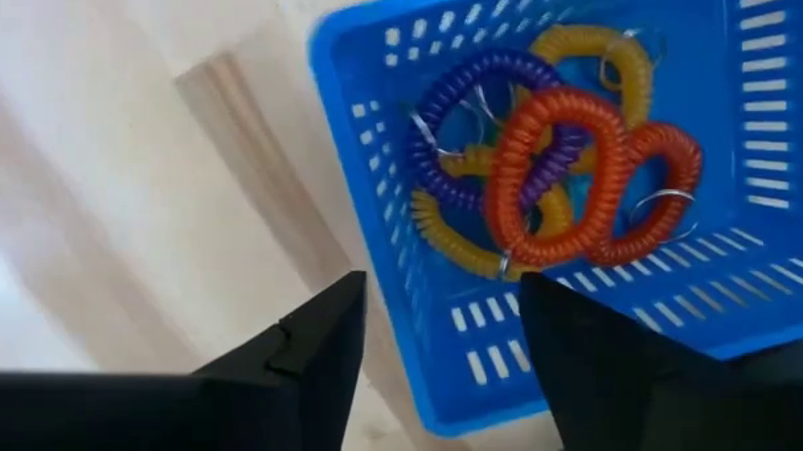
How far does the arm still need to advance before the fingertips are even with the blue basket at pixel <721, 147> in m? Answer in a sentence.
For the fingertips to be even with the blue basket at pixel <721, 147>, the arm must advance 0.066 metres.

The blue basket at pixel <721, 147>: left or right of the hand? Answer in a sentence.
With the gripper as reference, the blue basket at pixel <721, 147> sits to the right.

